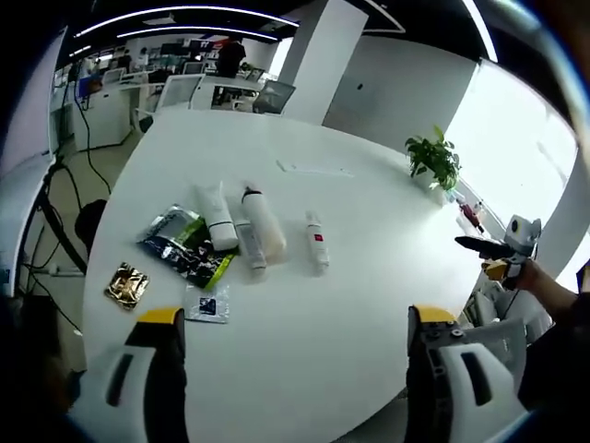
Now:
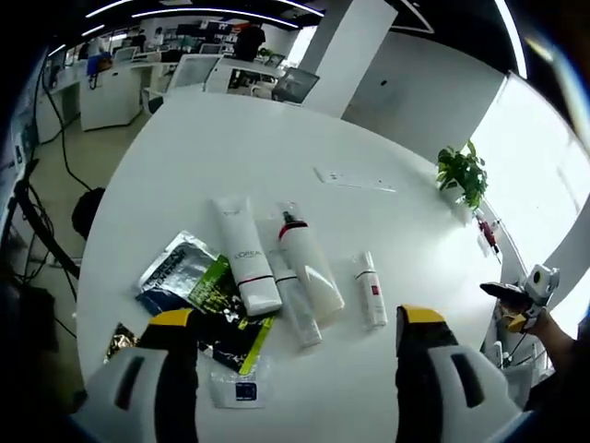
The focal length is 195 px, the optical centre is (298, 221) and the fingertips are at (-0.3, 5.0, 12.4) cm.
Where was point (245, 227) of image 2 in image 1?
[215, 195]
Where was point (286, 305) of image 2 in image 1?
[241, 241]
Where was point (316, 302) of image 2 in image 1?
[263, 240]
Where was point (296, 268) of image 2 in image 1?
[250, 219]
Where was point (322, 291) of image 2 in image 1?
[267, 231]
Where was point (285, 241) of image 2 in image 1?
[244, 204]
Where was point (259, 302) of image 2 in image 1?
[221, 238]
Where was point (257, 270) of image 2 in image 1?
[222, 219]
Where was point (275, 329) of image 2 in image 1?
[234, 262]
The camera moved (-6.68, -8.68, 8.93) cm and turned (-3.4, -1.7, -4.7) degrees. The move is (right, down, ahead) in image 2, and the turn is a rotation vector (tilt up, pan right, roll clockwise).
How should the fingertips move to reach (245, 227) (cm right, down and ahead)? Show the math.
In image 1: (215, 195)
Lens distortion: too large to triangulate
Depth by eye ~ 24.6 cm
Right of the camera ~ -6.9 cm
Down from the camera ~ 0.8 cm
From the fingertips = (right, down, depth) - fingertips = (-6.9, 0.8, 24.6) - (-0.3, 5.0, 12.4) = (-6.6, -4.2, 12.2) cm
Between the fingers? no
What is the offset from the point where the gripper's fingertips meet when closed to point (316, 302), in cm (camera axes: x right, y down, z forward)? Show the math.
In image 1: (263, 240)
Lens distortion: too large to triangulate
Depth by eye ~ 20.4 cm
Right of the camera ~ 2.0 cm
Down from the camera ~ 9.0 cm
From the fingertips = (right, down, depth) - fingertips = (2.0, 9.0, 20.4) - (-0.3, 5.0, 12.4) = (2.3, 4.0, 8.0) cm
Between the fingers? no
